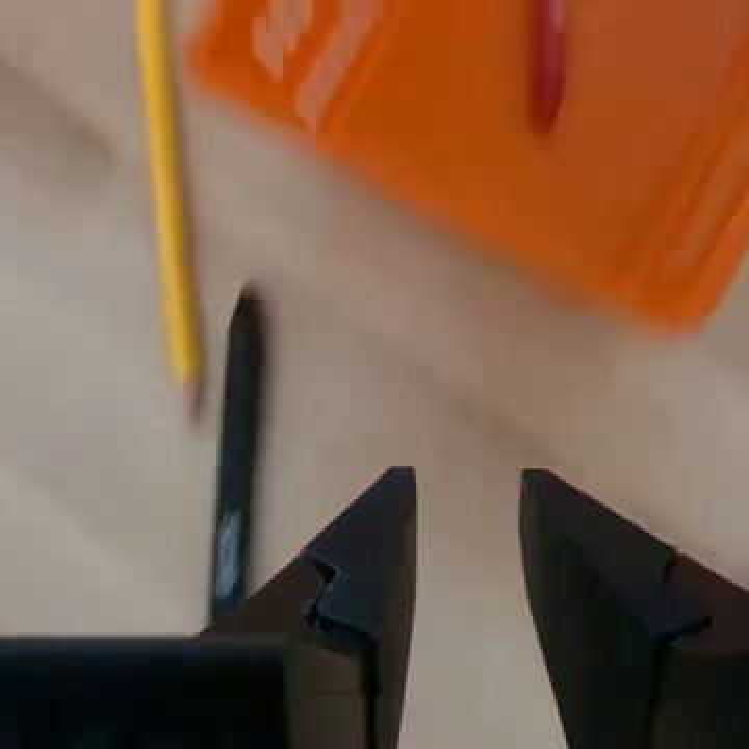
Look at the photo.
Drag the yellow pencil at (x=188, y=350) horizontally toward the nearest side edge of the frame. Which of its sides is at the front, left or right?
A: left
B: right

A

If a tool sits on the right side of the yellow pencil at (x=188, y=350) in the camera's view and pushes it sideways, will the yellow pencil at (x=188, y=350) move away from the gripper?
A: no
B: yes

B

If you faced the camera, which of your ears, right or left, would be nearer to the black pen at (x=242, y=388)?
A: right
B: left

A

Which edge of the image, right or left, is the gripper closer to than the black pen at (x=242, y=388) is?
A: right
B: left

A

